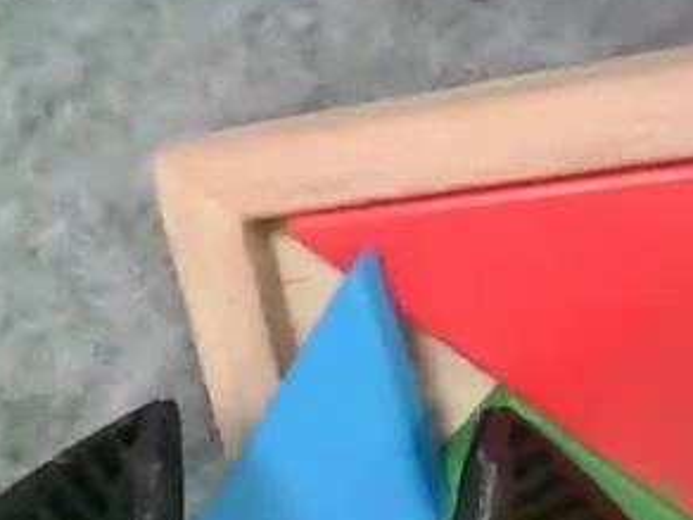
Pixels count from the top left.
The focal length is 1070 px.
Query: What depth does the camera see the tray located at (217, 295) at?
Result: Approximately 135 mm
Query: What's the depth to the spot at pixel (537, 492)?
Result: Approximately 111 mm
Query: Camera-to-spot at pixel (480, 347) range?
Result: Approximately 127 mm
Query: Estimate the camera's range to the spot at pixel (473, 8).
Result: Approximately 122 mm
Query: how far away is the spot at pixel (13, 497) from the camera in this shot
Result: Approximately 104 mm
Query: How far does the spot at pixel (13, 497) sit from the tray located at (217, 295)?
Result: Approximately 40 mm
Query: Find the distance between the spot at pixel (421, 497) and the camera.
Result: Approximately 129 mm
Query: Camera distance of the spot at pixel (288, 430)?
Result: Approximately 130 mm
